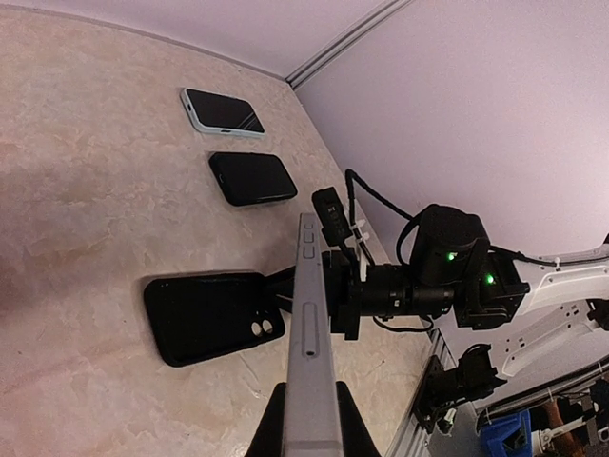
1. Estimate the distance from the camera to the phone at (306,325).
Approx. 3.5 inches
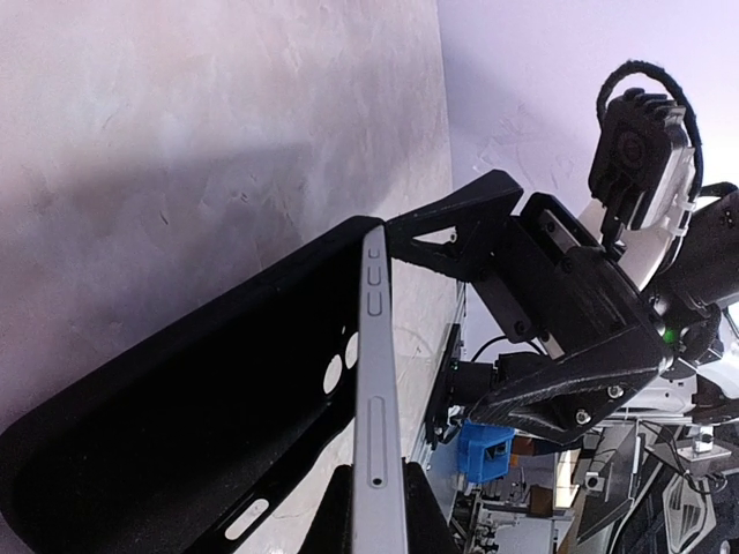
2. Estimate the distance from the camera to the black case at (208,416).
Approx. 4.0 inches
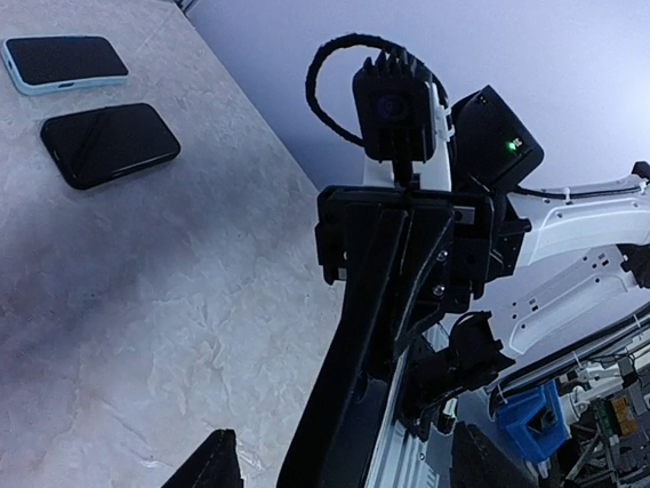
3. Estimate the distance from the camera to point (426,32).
Approx. 22.7 inches
